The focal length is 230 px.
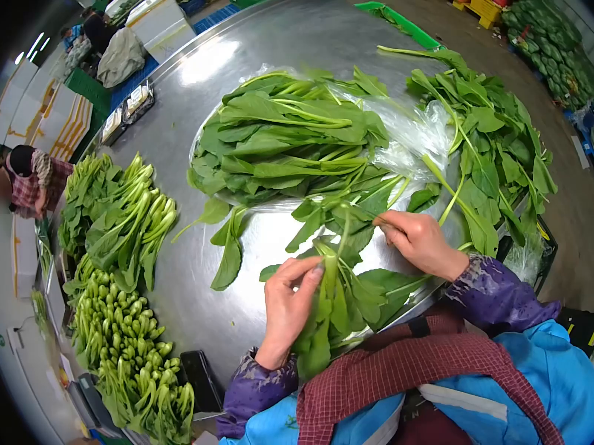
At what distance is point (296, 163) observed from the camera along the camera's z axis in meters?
0.362

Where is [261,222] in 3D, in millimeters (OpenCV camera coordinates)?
(-74, 0, 475)

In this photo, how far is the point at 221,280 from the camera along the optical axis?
18.06 inches

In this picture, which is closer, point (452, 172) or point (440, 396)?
point (440, 396)

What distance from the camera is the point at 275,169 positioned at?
34.3 cm

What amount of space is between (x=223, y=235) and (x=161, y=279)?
238mm

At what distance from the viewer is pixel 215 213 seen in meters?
0.481

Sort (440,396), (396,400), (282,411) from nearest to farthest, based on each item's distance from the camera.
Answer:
(440,396), (396,400), (282,411)

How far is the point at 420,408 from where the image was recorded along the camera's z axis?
135mm

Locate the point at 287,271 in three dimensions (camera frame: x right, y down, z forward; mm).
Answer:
(-11, 59, 272)

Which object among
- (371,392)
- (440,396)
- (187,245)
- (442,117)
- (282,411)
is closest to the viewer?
(440,396)

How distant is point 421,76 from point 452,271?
1.412 ft

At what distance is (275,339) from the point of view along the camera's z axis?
0.249m

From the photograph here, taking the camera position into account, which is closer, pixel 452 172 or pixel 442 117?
pixel 442 117

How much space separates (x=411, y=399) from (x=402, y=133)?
1.408 feet

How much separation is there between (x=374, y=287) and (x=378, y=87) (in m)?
0.460

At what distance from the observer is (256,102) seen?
325mm

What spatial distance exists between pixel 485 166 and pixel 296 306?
469 mm

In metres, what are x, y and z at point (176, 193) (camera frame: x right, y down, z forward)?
(-0.311, -0.074, 0.532)

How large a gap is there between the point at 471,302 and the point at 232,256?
43.0 cm

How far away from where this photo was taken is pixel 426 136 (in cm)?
35.8

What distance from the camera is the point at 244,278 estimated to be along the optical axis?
460 millimetres
